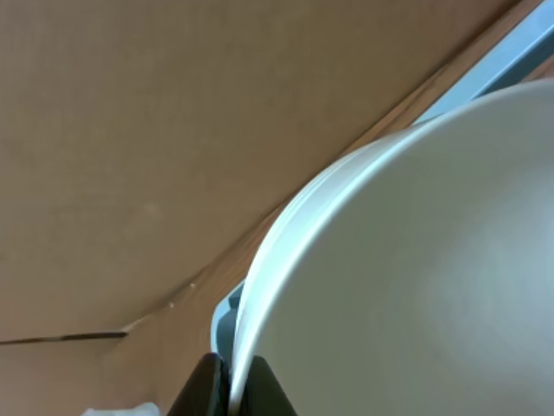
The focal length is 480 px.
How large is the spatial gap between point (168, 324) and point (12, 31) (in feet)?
1.89

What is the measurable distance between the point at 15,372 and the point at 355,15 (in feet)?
3.53

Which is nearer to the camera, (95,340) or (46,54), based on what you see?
(46,54)

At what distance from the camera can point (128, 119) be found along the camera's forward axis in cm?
28.3

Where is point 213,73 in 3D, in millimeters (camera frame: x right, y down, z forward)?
(-35, -74, 262)

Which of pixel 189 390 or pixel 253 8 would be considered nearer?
pixel 189 390

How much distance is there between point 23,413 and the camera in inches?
38.84

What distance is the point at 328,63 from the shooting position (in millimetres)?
273

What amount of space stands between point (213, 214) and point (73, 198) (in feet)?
0.42

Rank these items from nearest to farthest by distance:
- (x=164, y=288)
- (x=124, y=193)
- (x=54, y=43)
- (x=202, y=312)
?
(x=54, y=43) < (x=124, y=193) < (x=202, y=312) < (x=164, y=288)

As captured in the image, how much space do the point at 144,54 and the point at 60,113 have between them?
68mm

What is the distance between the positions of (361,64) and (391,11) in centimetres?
3.9

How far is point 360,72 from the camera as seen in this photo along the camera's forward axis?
28.8 centimetres

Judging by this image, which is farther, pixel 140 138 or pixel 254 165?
pixel 254 165

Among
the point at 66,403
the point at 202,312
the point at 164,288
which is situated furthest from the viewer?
the point at 66,403

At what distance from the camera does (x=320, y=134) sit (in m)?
0.34

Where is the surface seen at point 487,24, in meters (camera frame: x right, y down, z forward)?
(0.114, -0.100, 0.273)

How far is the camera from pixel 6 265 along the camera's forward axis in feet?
1.51

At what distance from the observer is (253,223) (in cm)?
48.5

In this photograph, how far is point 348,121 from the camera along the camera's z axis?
336 mm

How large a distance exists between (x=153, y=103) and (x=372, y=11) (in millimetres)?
128

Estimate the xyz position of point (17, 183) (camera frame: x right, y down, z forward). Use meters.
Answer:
(-0.182, -0.017, 0.321)

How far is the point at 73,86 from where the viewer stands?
247mm
